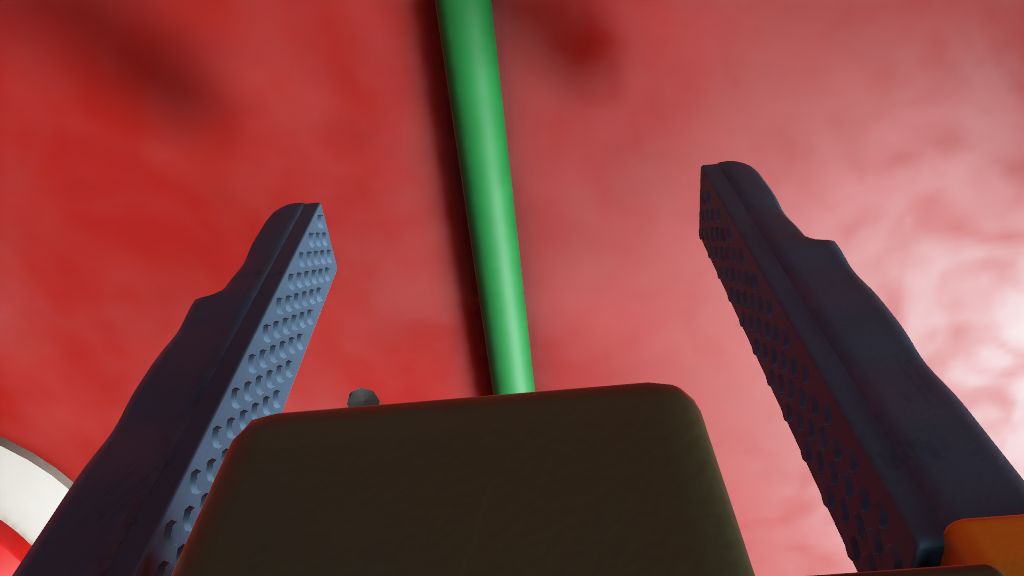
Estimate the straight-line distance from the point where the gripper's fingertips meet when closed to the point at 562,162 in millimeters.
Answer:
31

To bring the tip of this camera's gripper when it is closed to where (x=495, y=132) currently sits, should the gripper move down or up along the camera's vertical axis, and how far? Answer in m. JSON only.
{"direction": "up", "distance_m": 0.020}

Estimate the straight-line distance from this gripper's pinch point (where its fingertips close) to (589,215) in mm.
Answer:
36

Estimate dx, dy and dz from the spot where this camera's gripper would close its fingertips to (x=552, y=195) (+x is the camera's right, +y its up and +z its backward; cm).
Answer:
(1.0, 0.8, -2.7)

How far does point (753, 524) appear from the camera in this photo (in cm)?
25.7

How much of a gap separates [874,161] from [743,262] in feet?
0.26

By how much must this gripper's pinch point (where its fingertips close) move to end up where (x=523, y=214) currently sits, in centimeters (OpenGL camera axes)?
(0.3, 0.4, -3.0)

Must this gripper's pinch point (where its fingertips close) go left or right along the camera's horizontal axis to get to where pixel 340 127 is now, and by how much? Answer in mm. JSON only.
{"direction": "left", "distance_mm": 42}

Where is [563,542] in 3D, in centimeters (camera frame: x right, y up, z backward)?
(0.3, -1.3, -4.0)

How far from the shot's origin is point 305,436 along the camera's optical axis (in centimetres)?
4.9

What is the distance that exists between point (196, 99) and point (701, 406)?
0.16 m

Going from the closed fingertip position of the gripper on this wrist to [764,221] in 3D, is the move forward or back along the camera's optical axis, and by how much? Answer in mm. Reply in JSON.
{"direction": "back", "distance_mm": 33}

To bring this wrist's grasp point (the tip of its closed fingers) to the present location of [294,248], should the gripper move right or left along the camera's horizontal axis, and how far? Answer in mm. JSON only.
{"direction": "left", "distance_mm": 42}

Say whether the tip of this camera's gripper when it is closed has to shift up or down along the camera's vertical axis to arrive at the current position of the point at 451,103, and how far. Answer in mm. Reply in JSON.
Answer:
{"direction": "up", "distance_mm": 27}

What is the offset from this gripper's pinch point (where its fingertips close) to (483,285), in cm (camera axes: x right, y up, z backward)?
(-0.7, -1.5, -2.9)

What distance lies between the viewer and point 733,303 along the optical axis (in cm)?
14.3

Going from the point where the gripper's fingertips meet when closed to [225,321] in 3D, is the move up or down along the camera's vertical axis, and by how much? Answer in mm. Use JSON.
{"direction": "down", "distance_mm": 21}

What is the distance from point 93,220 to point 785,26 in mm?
177

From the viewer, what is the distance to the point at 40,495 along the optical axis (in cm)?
24.1

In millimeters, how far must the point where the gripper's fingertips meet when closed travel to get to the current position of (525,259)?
38
